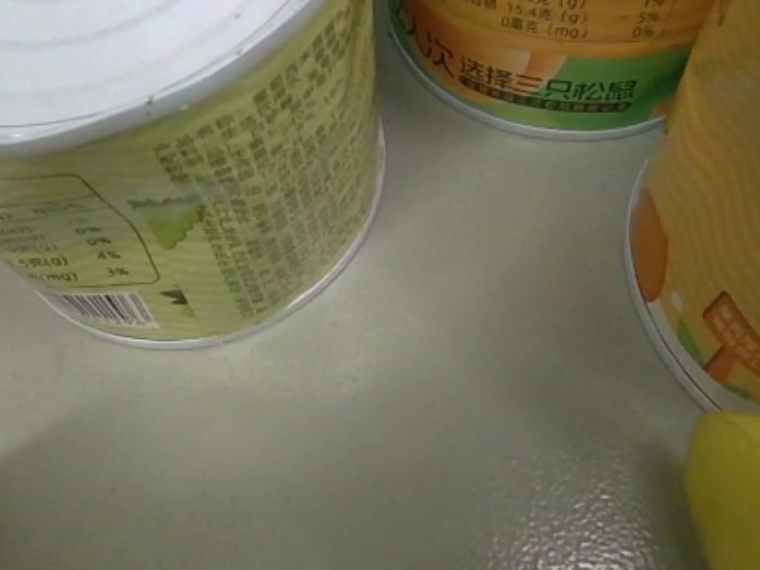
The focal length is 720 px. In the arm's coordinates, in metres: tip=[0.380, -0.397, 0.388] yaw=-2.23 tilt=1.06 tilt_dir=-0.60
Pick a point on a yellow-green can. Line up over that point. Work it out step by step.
Yellow-green can: pixel (113, 63)
Going straight down, the gripper lands at: (338, 484)
Error right in the picture: about -0.016 m
Error up in the picture: about 0.029 m
Picture right, in the arm's axes = (cos(yaw), sin(yaw)) = (cos(-2.23), sin(-2.23)) = (-0.612, -0.790)
Picture up, in the arm's axes = (-sin(yaw), cos(yaw)) = (0.790, -0.612)
Move = error right * picture right + error up * picture up = -0.016 * (-0.612, -0.790) + 0.029 * (0.790, -0.612) = (0.033, -0.005) m
Goal = tip + move = (0.380, -0.397) + (0.033, -0.005) = (0.413, -0.402) m
Distance to move = sqrt(0.033^2 + (-0.005)^2) = 0.033 m
Lined up before moving (within 0.02 m)? 0.033 >= 0.02, so no
